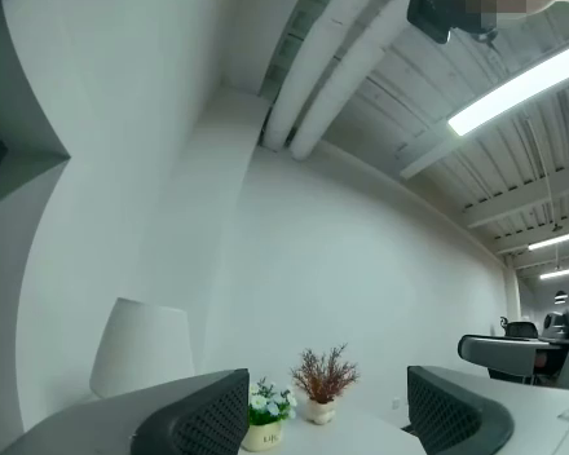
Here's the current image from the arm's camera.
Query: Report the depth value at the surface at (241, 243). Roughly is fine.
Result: 122 centimetres
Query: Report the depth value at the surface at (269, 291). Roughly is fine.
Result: 116 centimetres
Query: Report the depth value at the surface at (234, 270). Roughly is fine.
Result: 114 centimetres
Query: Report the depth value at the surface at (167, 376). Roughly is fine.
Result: 25 centimetres
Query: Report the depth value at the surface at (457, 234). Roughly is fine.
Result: 212 centimetres
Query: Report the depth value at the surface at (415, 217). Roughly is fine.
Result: 186 centimetres
